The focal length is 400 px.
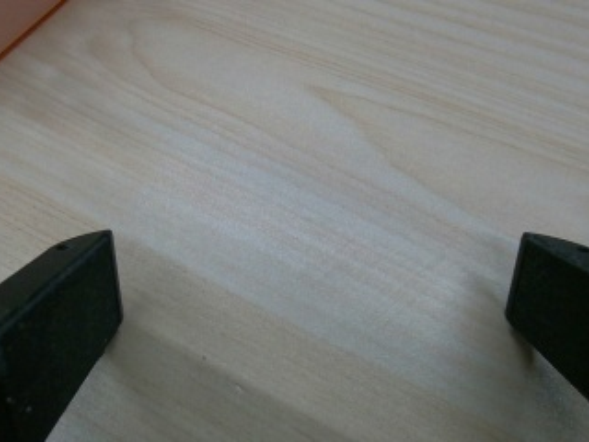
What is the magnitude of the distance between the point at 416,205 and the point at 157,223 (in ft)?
0.292

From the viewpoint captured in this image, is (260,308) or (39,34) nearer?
(260,308)

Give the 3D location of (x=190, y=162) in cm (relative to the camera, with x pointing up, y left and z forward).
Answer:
(2.1, 3.8, 14.5)

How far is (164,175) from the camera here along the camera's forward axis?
0.143 m

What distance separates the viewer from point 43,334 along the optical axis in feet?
0.205

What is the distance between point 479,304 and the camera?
12.5 cm

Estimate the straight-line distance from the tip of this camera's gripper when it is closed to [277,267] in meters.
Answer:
0.021

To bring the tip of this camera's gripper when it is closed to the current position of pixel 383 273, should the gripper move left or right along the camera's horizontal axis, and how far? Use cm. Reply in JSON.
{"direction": "right", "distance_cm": 2.4}

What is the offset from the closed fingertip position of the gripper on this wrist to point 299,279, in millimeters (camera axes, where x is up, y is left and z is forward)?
(-12, 3, 15)

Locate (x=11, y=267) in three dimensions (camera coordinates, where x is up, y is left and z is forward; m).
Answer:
(-0.016, 0.094, 0.128)

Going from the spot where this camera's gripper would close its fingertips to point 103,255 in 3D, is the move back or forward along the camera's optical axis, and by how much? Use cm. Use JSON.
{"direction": "back", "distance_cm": 3.0}

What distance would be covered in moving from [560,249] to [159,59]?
15.7 cm

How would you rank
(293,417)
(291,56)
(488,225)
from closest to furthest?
(293,417) < (488,225) < (291,56)

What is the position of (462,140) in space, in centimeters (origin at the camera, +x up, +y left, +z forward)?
(3.0, -6.2, 15.1)

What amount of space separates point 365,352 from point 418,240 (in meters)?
0.041

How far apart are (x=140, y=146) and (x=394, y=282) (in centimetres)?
10.3

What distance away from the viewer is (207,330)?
120mm

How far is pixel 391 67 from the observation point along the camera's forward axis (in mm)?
166

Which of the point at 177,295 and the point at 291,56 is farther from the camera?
the point at 291,56

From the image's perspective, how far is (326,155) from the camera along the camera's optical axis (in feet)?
0.483

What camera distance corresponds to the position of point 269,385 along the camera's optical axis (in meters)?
0.114

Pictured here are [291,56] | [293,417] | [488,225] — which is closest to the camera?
[293,417]

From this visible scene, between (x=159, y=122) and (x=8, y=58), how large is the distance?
80mm

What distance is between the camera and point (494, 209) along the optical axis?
13.9 centimetres

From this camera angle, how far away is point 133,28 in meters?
0.174

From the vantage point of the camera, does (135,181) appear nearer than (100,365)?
No

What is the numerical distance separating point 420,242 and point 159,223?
88 millimetres
